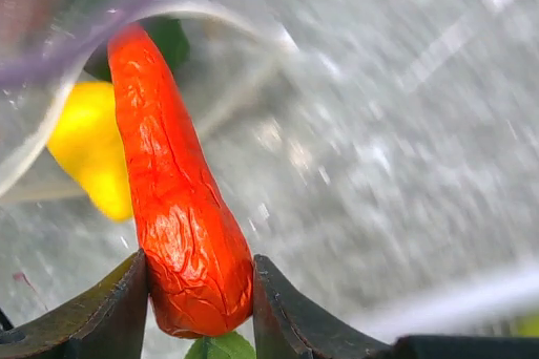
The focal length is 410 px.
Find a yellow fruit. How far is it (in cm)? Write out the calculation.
Pixel: (84, 144)
Endpoints: (75, 87), (94, 203)
Size in the image = √((94 − 75)² + (203 − 87)²) = 118 px
Real size ≈ 7.4 cm
Distance from the camera = focal length × real size ÷ size in the image = 410 × 7.4 ÷ 118 = 25.7 cm
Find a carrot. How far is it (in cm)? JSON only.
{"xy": [189, 235], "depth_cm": 13.7}
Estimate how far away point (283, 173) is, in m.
0.289
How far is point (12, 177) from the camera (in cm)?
23.7
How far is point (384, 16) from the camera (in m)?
0.279
